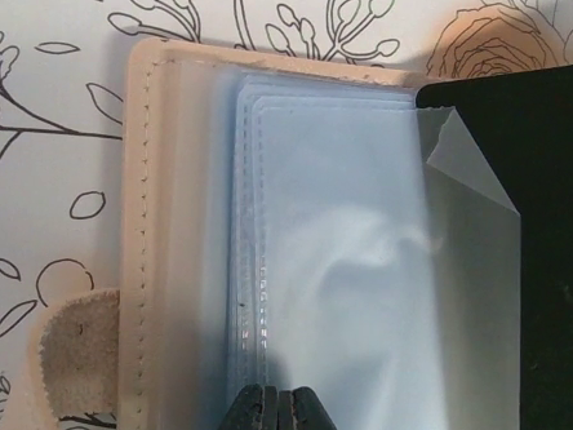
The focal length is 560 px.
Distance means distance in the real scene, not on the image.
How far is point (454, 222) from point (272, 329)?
4.0 centimetres

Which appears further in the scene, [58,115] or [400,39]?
[400,39]

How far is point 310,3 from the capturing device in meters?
0.106

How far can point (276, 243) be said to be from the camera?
4.03 inches

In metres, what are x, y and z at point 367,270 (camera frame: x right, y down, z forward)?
(0.015, 0.010, 0.106)

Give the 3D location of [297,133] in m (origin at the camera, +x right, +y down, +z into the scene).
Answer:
(0.002, -0.015, 0.104)

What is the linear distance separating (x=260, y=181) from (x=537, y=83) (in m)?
0.055

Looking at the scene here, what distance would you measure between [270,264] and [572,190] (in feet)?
0.190

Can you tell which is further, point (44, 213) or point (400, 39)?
point (400, 39)

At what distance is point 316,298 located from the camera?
0.341ft

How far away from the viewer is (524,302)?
0.107m

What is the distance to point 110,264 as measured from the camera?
9.5cm

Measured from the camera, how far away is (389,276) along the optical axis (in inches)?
4.21

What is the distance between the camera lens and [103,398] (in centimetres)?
9.5

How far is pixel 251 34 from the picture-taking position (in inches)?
4.03

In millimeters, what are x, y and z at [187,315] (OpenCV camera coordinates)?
(-18, 18, 99)

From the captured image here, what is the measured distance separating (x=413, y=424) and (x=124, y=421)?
0.054 metres

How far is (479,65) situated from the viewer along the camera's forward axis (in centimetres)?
12.0

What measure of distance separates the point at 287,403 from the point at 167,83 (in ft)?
0.188

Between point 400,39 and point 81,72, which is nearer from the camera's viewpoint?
point 81,72

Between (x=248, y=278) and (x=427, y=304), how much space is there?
35 mm
